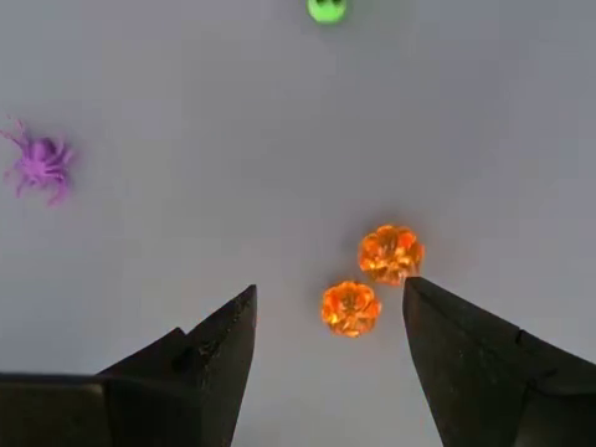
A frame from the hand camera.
Let me know whether the spot at (x=3, y=149) is farther from the camera than 6 cm. Answer yes or no. -> Yes.
Let me know whether the spot at (x=590, y=207) is farther from the camera than 7 cm. Answer yes or no. -> Yes.
Let me know whether the spot at (x=97, y=181) is farther from the camera than 30 cm. Answer yes or no. -> No.
Let me know whether the spot at (x=401, y=232) is farther from the camera than 11 cm. Answer yes or no. -> Yes.
